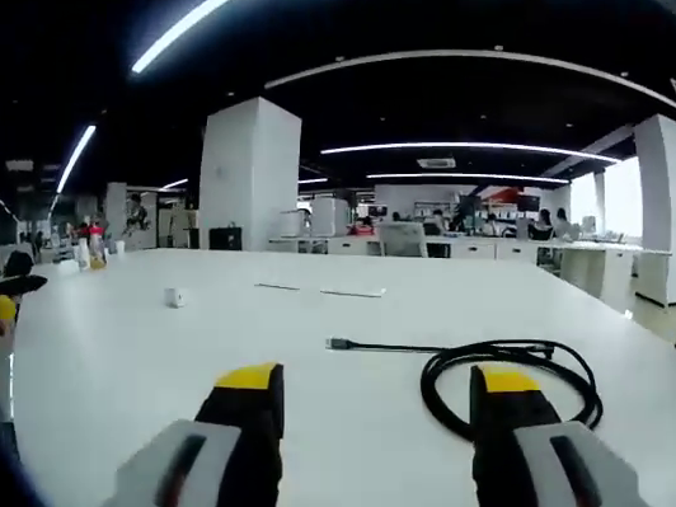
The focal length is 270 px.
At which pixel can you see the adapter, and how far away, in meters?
(175,296), 0.418 meters

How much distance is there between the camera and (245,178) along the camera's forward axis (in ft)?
10.20

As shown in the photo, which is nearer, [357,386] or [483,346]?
[357,386]

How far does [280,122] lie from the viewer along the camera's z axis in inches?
135.02

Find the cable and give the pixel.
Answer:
(493, 351)

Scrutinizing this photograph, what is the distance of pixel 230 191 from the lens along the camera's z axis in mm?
3221

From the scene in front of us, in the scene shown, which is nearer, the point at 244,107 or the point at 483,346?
the point at 483,346

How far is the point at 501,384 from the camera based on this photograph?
3.20 inches

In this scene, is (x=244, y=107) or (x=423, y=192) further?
(x=423, y=192)

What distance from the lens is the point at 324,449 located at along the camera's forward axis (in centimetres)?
13.7

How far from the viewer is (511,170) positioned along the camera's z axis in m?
4.73

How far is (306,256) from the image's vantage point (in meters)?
1.18

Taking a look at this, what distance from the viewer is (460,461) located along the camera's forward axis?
0.11 meters

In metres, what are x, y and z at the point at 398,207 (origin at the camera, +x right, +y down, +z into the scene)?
(1.227, -0.942, 5.357)

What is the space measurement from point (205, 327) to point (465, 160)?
5.83 metres

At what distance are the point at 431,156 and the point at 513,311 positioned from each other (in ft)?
16.69

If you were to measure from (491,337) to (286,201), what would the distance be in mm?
3662

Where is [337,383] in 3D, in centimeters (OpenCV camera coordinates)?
(-0.3, 11.4, 21.8)

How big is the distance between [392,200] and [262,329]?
5.37 m
